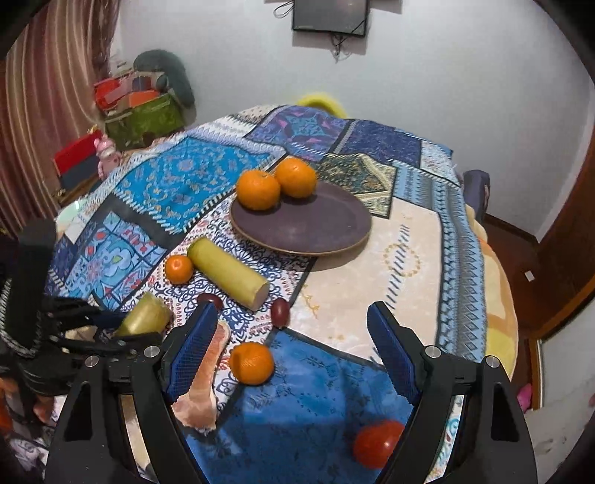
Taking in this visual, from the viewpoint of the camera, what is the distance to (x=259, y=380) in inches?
6.35

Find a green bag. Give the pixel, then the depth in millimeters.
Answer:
[141, 115], 1041 millimeters

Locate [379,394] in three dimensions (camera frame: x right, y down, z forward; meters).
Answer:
(0.083, 0.138, 0.171)

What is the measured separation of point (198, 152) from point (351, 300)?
1.343 feet

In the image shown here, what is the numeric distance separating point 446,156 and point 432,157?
6.3 centimetres

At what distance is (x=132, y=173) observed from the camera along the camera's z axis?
1.140ft

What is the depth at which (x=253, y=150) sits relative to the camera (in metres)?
0.472

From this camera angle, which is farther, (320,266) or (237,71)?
(237,71)

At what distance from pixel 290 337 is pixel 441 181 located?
1.523 feet

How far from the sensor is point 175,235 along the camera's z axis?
29.3 cm

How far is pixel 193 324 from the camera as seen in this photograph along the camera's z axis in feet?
0.282

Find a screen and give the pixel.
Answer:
(329, 14)

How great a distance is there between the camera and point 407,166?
0.447 m

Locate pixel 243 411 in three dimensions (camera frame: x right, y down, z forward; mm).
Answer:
(-39, 137, 153)

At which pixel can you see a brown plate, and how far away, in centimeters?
(308,219), 31.9 centimeters

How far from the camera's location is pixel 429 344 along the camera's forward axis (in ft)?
0.659

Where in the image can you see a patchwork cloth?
(178,178)

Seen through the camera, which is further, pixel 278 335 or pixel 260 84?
pixel 260 84

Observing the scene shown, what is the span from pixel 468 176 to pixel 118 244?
1.601 metres

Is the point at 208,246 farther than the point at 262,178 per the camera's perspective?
No

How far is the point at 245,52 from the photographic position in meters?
1.008
